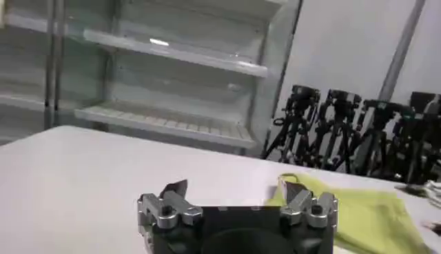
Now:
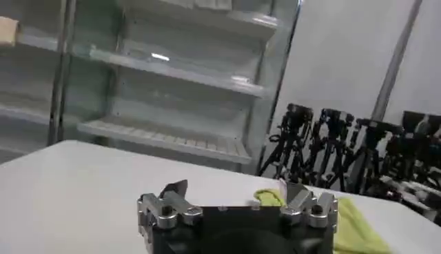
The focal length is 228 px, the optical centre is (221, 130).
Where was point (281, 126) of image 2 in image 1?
[285, 109]
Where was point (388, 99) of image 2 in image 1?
[397, 79]
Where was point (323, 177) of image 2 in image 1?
[329, 160]
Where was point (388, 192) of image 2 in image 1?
[396, 175]
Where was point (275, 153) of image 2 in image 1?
[280, 137]
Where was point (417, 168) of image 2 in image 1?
[425, 151]
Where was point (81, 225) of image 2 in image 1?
[75, 216]
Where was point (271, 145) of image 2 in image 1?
[276, 128]
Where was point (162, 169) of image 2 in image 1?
[164, 154]
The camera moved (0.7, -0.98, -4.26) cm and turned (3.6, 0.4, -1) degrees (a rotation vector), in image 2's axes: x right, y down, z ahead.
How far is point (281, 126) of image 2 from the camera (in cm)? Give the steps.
In image 1: (285, 109)
Lens distortion: small
With the camera's turn undone = (285, 109) rotated by (-3.6, -0.4, 1) degrees = (283, 125)
Disparity in x = 283 − 281 = 2 px, too small to triangulate
Estimated depth ≈ 142.9 cm
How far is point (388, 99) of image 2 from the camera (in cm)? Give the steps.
In image 1: (397, 79)
Lens distortion: small
With the camera's turn undone = (397, 79) rotated by (-3.6, -0.4, 1) degrees = (393, 97)
Disparity in x = 393 − 388 = 5 px, too small to triangulate
Estimated depth ≈ 182.1 cm
